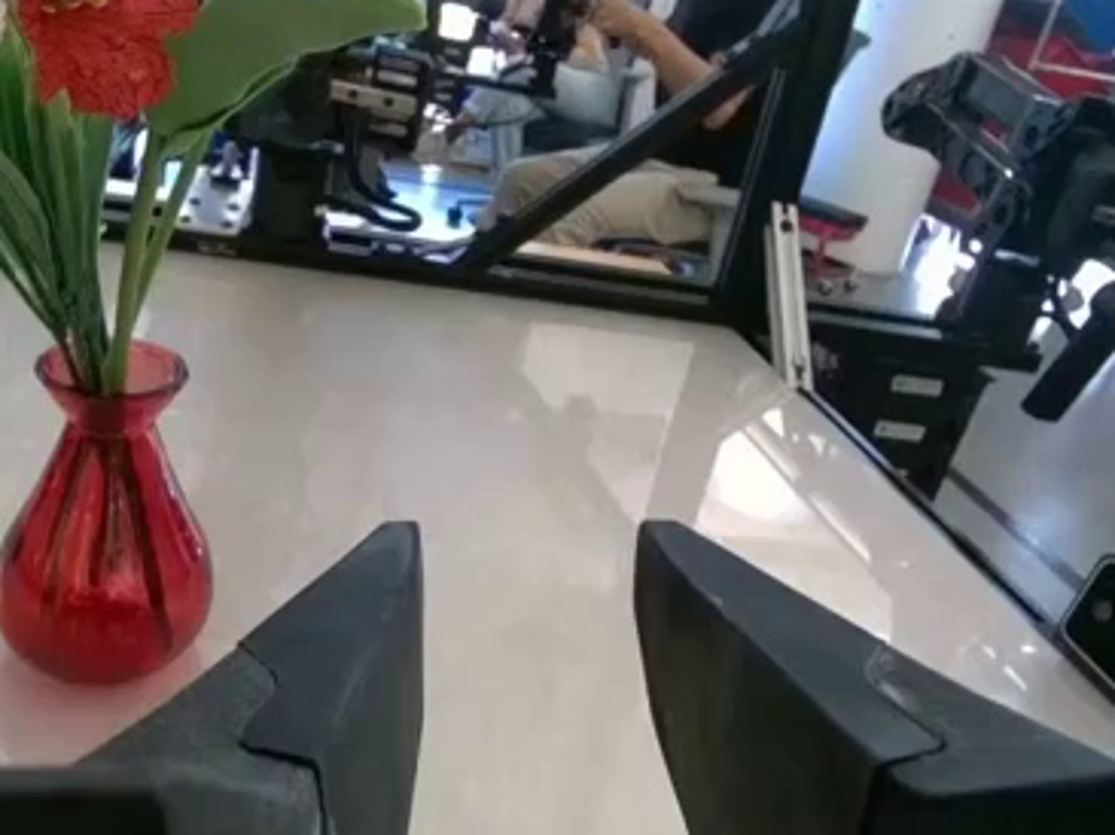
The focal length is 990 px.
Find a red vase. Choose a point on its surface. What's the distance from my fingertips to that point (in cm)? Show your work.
Where the fingertips would meet: at (530, 572), depth ~ 11.0 cm
Red vase: at (102, 562), depth ~ 30.4 cm
Forward = object depth - fingertip depth = 30.4 - 11.0 = 19.4 cm
Right of the fingertips ~ -11.4 cm
Down from the fingertips ~ 3.1 cm
Distance = sqrt(forward**2 + right**2 + down**2) = sqrt(19.4**2 + (-11.4)**2 + 3.1**2) = 22.7 cm
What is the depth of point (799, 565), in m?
0.471
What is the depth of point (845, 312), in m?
0.839
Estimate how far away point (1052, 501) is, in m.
2.820
